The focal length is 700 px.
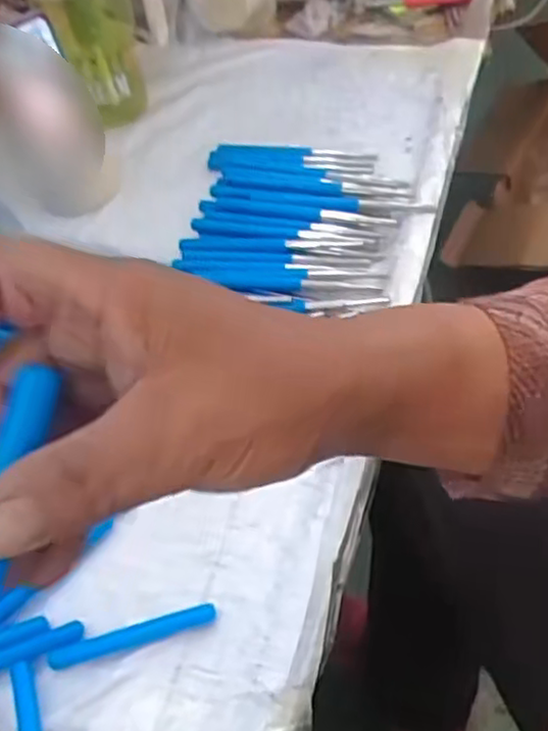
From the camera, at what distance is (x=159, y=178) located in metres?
0.725

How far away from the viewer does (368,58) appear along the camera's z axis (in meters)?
0.851

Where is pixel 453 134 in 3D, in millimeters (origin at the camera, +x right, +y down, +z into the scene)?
(185, -238, 705)

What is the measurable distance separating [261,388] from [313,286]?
42.4 cm

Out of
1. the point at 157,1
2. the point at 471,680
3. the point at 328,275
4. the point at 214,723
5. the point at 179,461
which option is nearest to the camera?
the point at 179,461

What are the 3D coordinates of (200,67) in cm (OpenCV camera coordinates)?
(-8.9, -36.2, 84.7)

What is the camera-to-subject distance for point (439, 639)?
2.637 feet

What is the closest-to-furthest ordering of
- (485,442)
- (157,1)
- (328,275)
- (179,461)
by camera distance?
(179,461)
(485,442)
(328,275)
(157,1)

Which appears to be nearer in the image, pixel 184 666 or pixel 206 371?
pixel 206 371

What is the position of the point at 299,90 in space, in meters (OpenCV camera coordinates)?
(0.030, -0.325, 0.817)

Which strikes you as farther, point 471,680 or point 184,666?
point 471,680

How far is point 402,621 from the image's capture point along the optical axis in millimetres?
819

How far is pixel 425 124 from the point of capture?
742 millimetres

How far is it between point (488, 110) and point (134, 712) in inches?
52.55

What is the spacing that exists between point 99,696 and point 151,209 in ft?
1.491

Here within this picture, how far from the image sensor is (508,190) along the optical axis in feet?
4.327

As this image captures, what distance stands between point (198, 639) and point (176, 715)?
0.144 ft

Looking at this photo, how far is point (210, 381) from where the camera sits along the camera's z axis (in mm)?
193

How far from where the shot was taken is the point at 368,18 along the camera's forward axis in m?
0.897

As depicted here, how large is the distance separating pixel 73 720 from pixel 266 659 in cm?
12.0

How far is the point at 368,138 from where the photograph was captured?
2.451ft

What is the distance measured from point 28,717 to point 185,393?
1.117 ft

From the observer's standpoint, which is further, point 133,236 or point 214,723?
point 133,236
